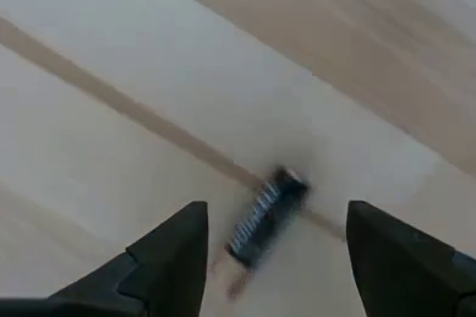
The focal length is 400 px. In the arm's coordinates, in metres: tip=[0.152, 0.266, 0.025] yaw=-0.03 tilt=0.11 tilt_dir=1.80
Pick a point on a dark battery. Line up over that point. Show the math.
Dark battery: pixel (278, 202)
Spot straight below the gripper: (273, 192)
Error right in the picture: about 0.001 m
Error up in the picture: about -0.003 m
Picture right, in the arm's axes = (cos(yaw), sin(yaw)) = (cos(-0.03), sin(-0.03)) = (1.000, -0.030)
Picture up, in the arm's axes = (-sin(yaw), cos(yaw)) = (0.030, 1.000)
Move = error right * picture right + error up * picture up = 0.001 * (1.000, -0.030) + (-0.003) * (0.030, 1.000) = (0.001, -0.003) m
New position = tip + move = (0.152, 0.266) + (0.001, -0.003) = (0.153, 0.263) m
Distance to move = sqrt(0.001^2 + (-0.003)^2) = 0.003 m
Lined up before moving (within 0.02 m)? 0.003 < 0.02, so yes
